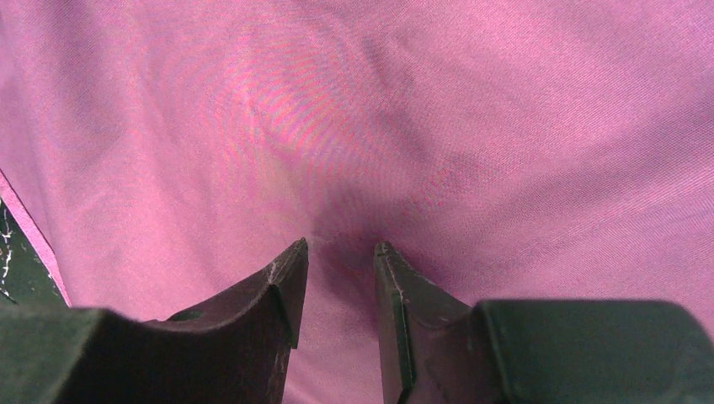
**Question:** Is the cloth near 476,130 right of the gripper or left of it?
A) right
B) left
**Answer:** A

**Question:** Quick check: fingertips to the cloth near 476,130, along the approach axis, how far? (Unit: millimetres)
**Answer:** 21 millimetres

